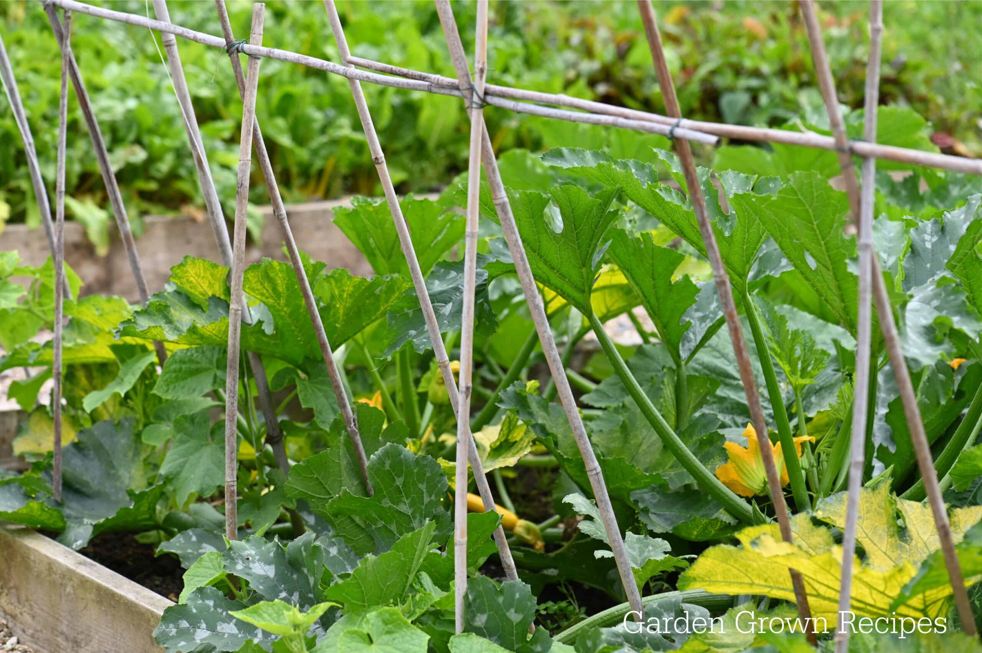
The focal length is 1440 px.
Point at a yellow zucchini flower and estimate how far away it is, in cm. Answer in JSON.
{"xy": [752, 464], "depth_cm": 186.3}
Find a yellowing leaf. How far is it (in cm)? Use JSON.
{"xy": [41, 433], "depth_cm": 233.7}
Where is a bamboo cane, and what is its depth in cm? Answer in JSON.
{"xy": [59, 257], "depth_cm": 212.9}
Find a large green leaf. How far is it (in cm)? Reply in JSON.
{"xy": [675, 204], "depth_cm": 173.8}
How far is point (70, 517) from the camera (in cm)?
214.9
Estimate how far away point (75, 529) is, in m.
2.131
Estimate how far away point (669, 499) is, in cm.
192.4
